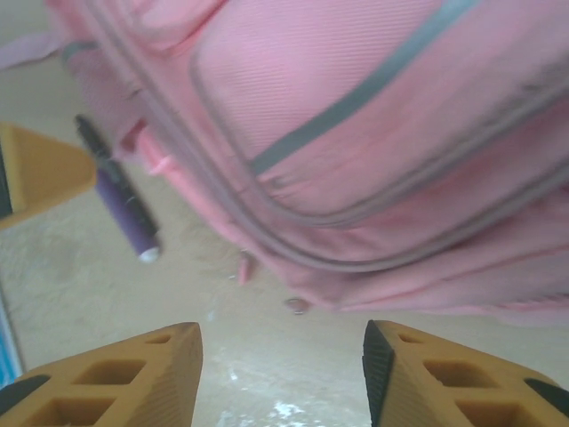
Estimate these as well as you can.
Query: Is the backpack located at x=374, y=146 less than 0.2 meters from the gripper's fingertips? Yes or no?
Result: yes
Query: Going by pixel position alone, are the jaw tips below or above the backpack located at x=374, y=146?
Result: below
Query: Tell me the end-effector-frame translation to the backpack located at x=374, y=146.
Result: right: 0.039 meters, up: 0.031 meters and forward: 0.085 meters
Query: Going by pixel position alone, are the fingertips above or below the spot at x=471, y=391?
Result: above
